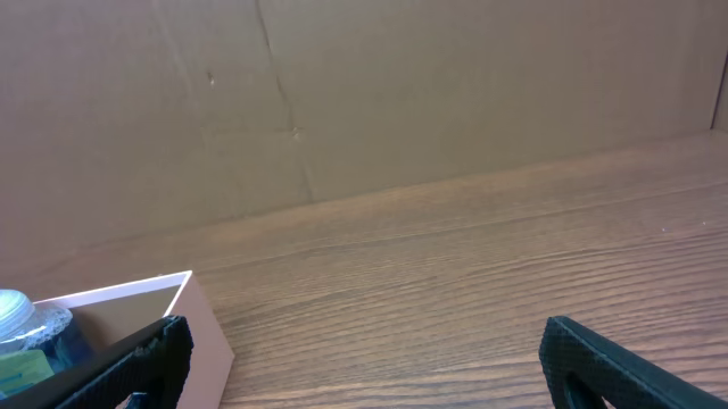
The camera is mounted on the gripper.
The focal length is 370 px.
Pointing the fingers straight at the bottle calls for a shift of 243 mm to the left and 144 mm down.
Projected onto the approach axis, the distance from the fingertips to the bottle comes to 135 mm.
